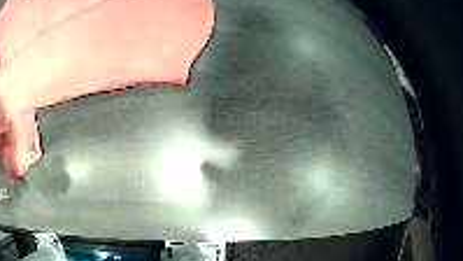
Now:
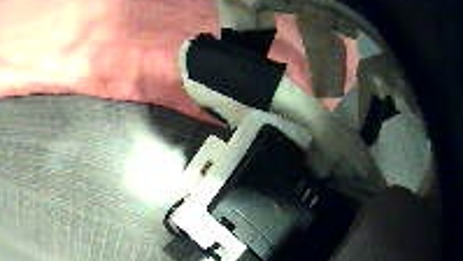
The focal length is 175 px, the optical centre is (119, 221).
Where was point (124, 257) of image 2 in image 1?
[136, 175]
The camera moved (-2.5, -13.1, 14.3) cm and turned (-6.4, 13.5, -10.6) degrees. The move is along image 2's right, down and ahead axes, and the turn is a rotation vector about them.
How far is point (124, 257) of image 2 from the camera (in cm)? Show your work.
In image 1: (136, 175)
Lens distortion: small
Corrected for the turn = (136, 175) rotated by (6.4, -13.5, 10.6) degrees = (105, 154)
Disparity in y = 154 − 257 = -103 px
Pixels from centre = 154 − 221 = -67 px
Depth = (focal length × move down − pixels from centre × move ahead) / disparity = (175 × (-13.1) − (-67) × 14.3) / (-103) = (-2292.5 − (-958.1)) / (-103) = -1334.4 / (-103) = 13.0 cm
